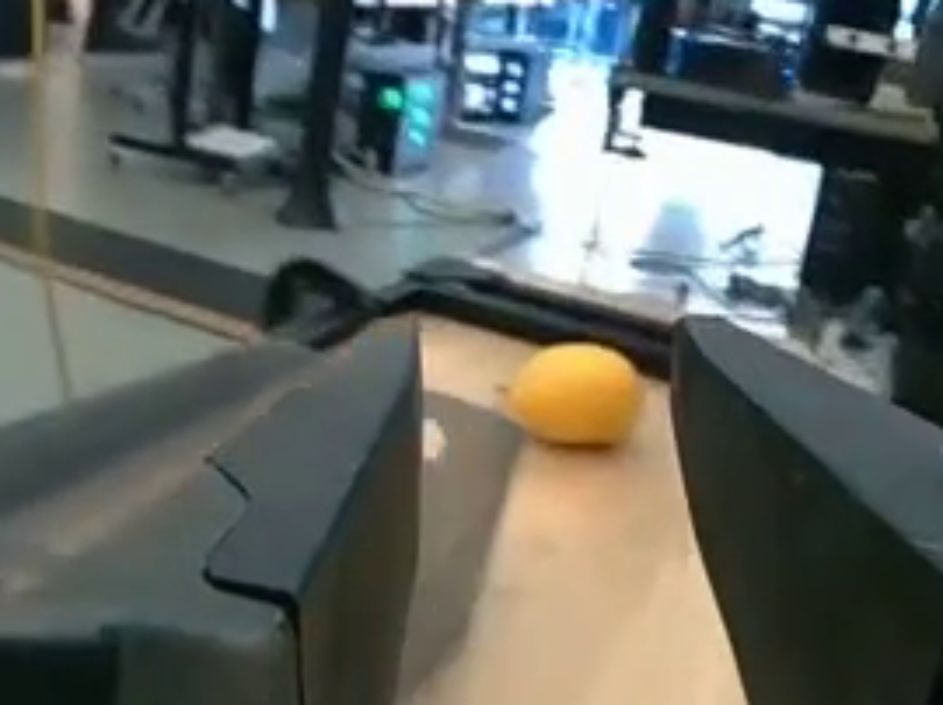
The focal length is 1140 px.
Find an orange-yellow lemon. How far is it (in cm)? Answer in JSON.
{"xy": [571, 392], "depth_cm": 63.3}
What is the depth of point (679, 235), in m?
4.56
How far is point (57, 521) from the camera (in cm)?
41.1
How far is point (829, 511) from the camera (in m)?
0.07
